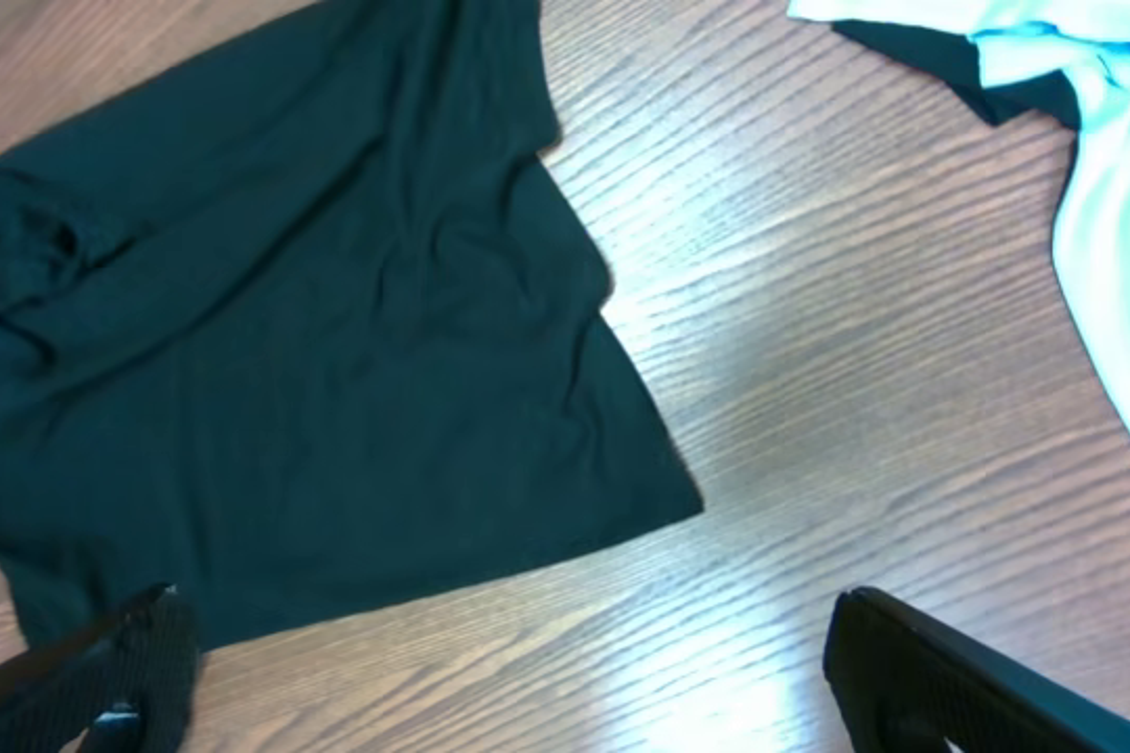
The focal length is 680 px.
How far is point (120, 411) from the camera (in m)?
0.495
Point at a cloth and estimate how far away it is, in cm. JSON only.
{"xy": [1105, 40], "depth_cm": 30.3}
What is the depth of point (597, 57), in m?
0.385
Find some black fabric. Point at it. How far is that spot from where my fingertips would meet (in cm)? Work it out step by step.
Where the fingertips would meet: at (509, 623), depth ~ 9.5 cm
Black fabric: at (273, 390), depth ~ 45.8 cm
Forward = object depth - fingertip depth = 45.8 - 9.5 = 36.3 cm
Right of the fingertips ~ -16.0 cm
Down from the fingertips ~ -2.4 cm
Total distance = sqrt(forward**2 + right**2 + down**2) = sqrt(36.3**2 + (-16.0)**2 + (-2.4)**2) = 39.7 cm
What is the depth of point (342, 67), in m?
0.425
